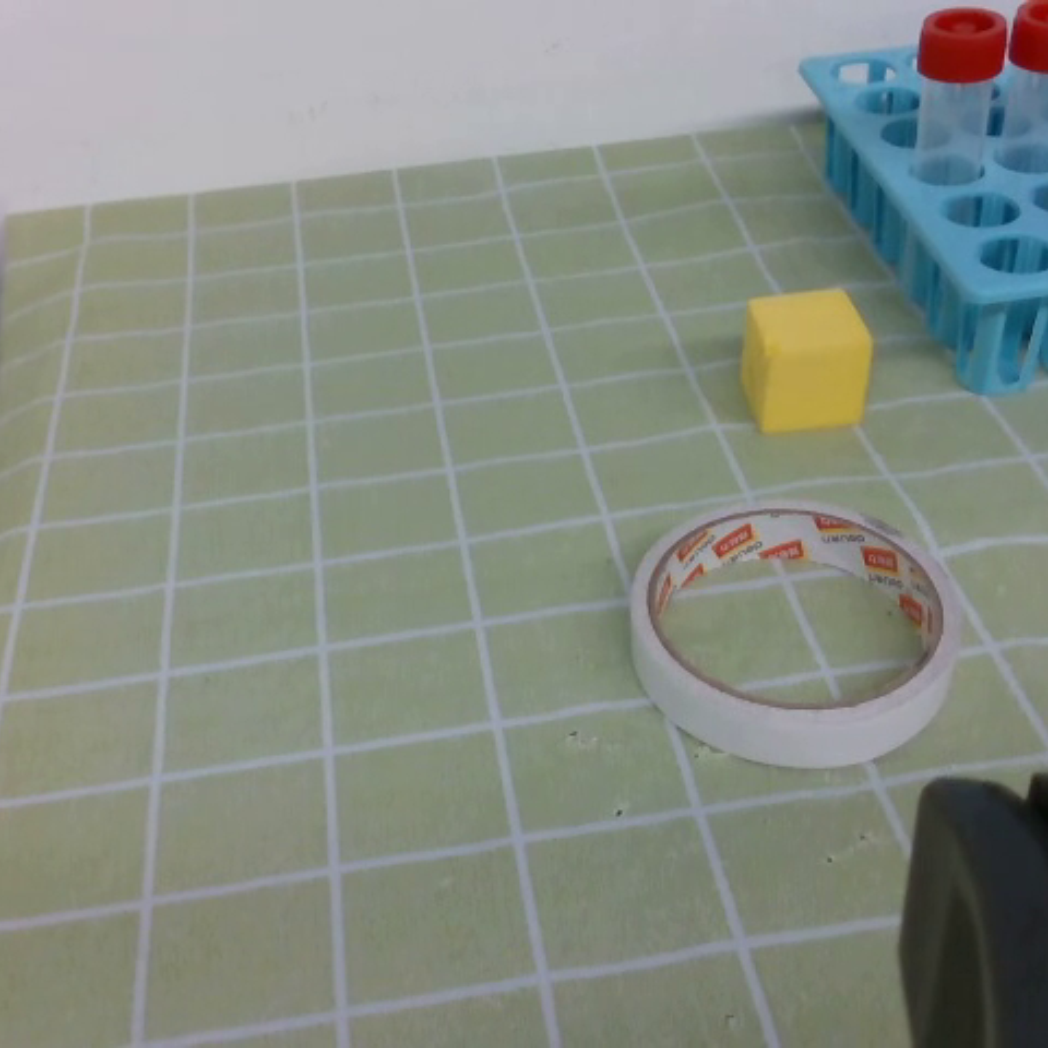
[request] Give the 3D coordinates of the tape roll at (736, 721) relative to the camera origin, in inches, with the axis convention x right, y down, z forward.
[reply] (2.5, 2.0, 14.4)
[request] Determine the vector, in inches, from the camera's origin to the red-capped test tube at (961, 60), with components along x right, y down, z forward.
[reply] (6.4, -6.7, 18.8)
